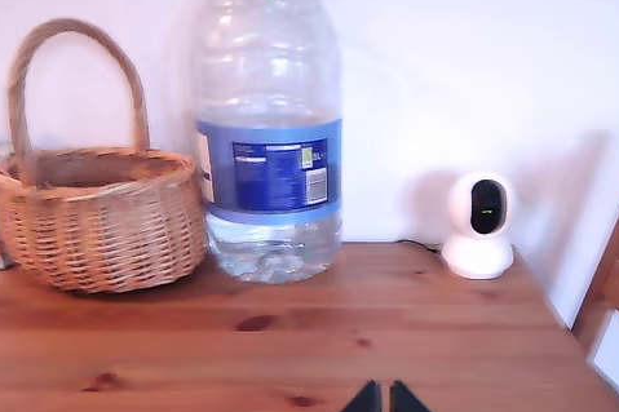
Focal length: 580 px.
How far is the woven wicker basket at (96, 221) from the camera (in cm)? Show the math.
True span: about 26.3 cm
Edges: (67, 19), (112, 291)
Span in the image = sqrt((112 - 67)^2 + (291 - 19)^2) = 276 px
Depth = focal length * true span / span in the image = 580 * 26.3 / 276 = 55.3 cm
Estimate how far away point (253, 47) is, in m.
0.542
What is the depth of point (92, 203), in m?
0.553
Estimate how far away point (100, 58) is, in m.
0.664
